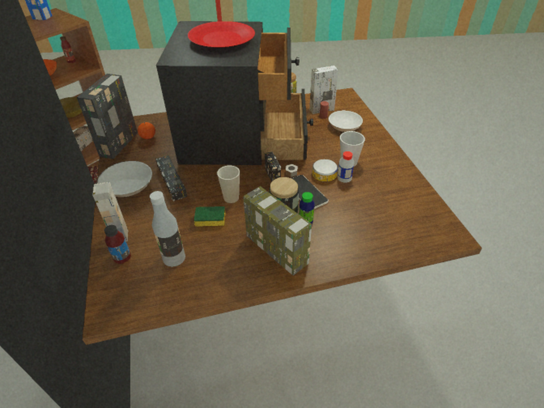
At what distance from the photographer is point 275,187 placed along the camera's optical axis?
1175 millimetres

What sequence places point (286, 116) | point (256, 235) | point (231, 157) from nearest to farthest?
point (256, 235)
point (231, 157)
point (286, 116)

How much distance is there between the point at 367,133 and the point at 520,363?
4.279 feet

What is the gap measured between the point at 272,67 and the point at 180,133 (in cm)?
39.7

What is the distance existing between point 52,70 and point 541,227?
9.739ft

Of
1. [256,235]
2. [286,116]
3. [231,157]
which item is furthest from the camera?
[286,116]

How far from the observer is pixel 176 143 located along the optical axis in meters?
1.37

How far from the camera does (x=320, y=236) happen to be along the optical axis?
117.2 cm

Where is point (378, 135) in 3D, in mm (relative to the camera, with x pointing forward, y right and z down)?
(1540, 406, -261)

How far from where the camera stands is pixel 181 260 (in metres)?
1.11

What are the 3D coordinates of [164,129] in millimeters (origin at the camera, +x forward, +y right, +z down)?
(1585, -412, -286)

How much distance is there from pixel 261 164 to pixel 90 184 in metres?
0.82

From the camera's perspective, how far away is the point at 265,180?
1359 millimetres

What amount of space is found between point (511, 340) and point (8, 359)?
2.36 metres

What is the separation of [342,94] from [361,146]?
517 millimetres

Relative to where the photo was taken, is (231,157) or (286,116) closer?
(231,157)

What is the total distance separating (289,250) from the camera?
1022 millimetres

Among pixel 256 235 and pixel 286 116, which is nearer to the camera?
pixel 256 235

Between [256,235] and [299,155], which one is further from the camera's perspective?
[299,155]

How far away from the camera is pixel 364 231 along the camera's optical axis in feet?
3.89

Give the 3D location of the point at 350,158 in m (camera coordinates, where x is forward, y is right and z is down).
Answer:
(1.290, 0.252, -0.146)

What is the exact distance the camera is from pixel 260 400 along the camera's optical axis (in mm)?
1756

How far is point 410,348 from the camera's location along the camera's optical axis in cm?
190.8
